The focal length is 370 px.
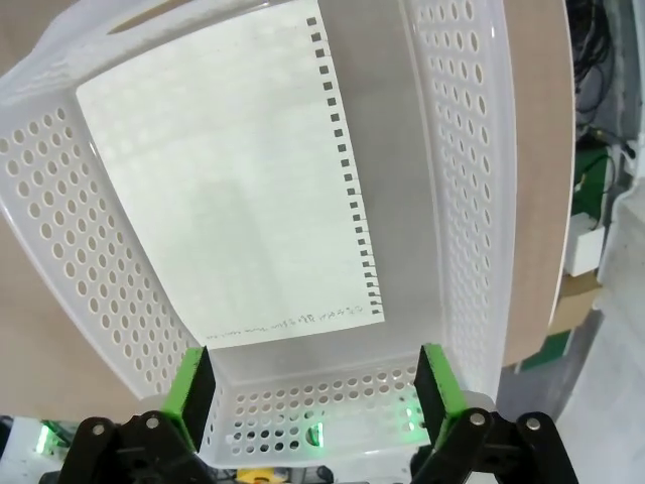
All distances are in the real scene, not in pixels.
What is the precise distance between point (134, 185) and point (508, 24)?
0.742ft

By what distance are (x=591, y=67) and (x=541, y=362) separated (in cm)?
120.8

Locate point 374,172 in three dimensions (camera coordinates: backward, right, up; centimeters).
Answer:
(-19.5, 2.9, 4.3)

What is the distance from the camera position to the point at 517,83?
0.546ft

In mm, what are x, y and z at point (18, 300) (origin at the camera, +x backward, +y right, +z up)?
(-243, -269, -43)

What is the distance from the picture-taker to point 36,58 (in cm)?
9.2

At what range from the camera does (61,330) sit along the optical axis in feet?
0.86

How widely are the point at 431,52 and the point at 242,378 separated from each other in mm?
271

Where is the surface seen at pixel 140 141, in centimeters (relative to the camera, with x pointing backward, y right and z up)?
(-17.8, -10.0, 6.1)

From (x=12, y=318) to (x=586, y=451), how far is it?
260.6cm

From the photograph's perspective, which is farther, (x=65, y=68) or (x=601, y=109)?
(x=601, y=109)

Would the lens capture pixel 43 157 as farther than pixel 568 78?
No

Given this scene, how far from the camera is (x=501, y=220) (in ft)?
0.44

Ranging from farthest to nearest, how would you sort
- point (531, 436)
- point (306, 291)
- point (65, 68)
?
point (306, 291), point (65, 68), point (531, 436)

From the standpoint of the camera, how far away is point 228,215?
0.21 metres

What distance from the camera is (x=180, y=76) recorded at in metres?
0.16

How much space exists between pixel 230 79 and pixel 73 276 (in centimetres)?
12.8

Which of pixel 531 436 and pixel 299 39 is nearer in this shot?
pixel 531 436

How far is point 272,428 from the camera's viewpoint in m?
0.26

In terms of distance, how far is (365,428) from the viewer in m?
0.25

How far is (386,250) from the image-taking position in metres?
0.22

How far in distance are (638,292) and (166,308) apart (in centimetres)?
169.5

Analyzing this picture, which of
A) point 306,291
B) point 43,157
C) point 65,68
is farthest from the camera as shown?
point 306,291
